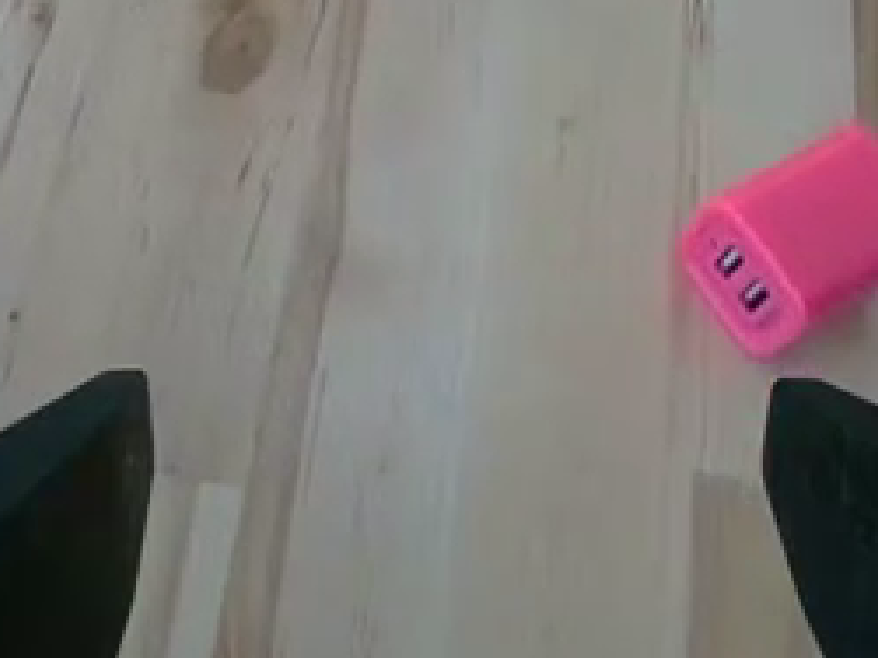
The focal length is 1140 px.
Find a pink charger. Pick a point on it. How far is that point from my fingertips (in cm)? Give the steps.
Where the fingertips would meet: pixel (459, 444), depth ≈ 11.0 cm
Pink charger: pixel (809, 239), depth ≈ 23.2 cm
Forward = object depth - fingertip depth = 23.2 - 11.0 = 12.2 cm
Right of the fingertips ≈ 8.3 cm
Down from the fingertips ≈ -2.0 cm
Straight-line distance = √(forward² + right² + down²) = √(12.2² + 8.3² + (-2.0)²) = 14.9 cm
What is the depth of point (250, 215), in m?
0.26
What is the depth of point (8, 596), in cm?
7.4
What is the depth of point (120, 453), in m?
0.10
